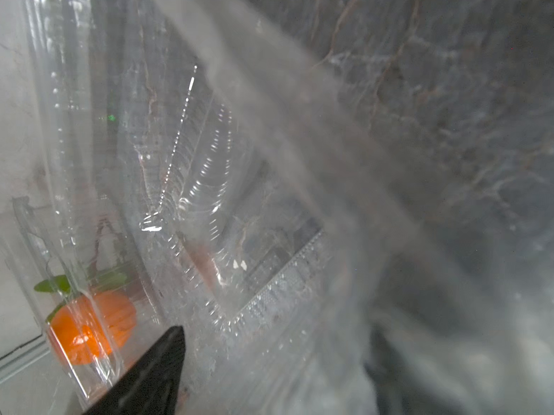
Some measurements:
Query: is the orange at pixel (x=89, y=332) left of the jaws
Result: yes
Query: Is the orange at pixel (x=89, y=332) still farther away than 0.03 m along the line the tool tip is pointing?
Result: yes
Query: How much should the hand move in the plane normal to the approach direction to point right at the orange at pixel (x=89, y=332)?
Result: left 0.151 m and down 0.083 m
